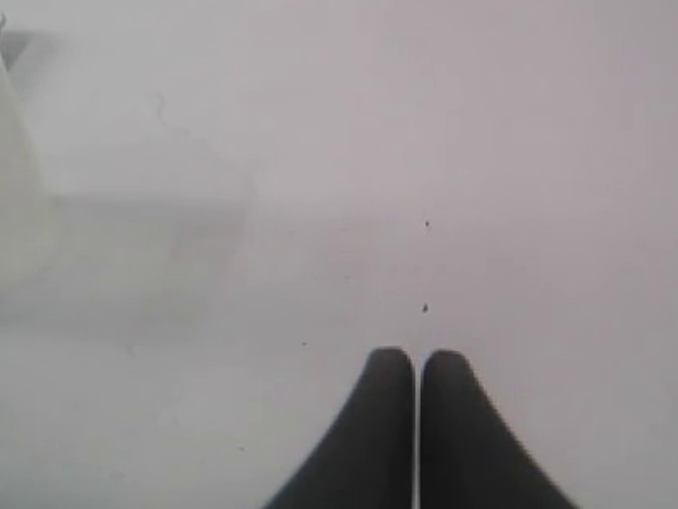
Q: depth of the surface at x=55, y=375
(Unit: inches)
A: 11.8 in
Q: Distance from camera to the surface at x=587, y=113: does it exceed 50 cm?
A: Nope
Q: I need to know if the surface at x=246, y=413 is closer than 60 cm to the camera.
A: Yep
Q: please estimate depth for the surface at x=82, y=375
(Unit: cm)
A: 29.9 cm
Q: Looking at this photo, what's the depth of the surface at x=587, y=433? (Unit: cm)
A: 25.9 cm
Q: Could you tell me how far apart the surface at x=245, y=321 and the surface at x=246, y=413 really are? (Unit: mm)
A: 44 mm
